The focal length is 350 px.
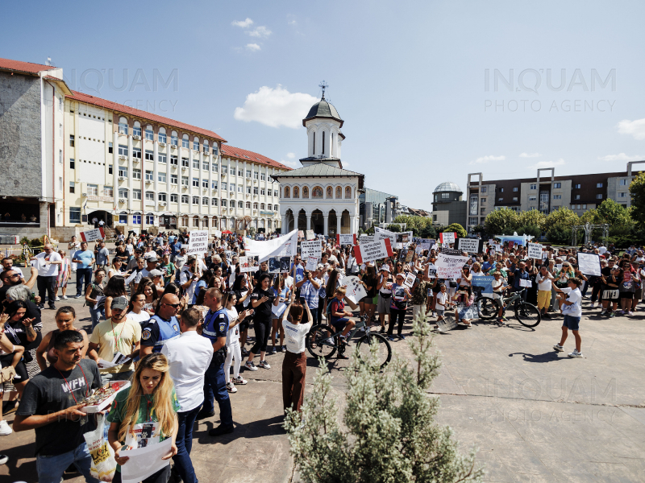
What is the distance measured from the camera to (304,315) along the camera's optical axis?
5.29 metres

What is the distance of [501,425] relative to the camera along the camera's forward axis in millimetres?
4922

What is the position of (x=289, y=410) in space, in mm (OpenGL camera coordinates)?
(-242, -1268, -2589)

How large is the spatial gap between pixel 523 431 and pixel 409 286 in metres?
5.01

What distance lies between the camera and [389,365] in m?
2.70

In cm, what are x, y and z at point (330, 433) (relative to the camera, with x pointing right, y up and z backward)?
(6, -138, -249)

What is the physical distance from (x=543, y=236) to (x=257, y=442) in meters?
69.8

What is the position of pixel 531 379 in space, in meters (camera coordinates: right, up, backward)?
(3.92, -2.59, -6.44)

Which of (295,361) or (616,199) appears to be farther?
(616,199)

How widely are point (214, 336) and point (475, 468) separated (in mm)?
3585

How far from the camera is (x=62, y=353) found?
2.92 meters

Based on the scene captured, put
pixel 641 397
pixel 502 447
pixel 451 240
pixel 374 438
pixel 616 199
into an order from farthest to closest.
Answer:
pixel 616 199
pixel 451 240
pixel 641 397
pixel 502 447
pixel 374 438

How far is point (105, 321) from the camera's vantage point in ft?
14.6

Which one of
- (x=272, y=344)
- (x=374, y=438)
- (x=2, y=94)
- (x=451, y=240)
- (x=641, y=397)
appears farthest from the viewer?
(x=2, y=94)

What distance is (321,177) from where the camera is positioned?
52.5 metres

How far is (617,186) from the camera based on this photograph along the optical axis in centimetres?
7225

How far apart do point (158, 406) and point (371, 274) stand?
7089mm

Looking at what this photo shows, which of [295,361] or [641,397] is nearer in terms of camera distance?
[295,361]

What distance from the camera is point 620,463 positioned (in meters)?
4.16

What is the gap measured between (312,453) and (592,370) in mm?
7196

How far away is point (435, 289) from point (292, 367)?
23.3 ft

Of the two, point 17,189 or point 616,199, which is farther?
point 616,199

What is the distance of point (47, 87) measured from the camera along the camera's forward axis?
124 ft
